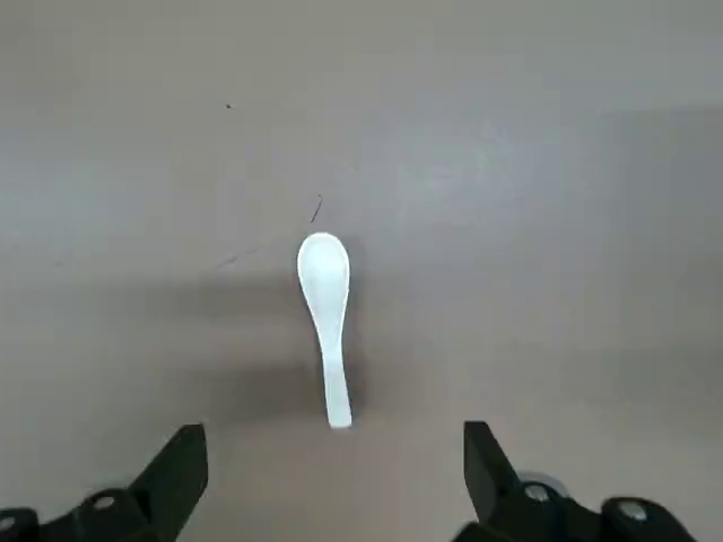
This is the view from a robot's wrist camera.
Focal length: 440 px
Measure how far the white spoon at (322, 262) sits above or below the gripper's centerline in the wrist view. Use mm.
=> up 45 millimetres
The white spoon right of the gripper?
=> no
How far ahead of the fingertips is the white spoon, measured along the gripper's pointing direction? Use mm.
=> about 150 millimetres
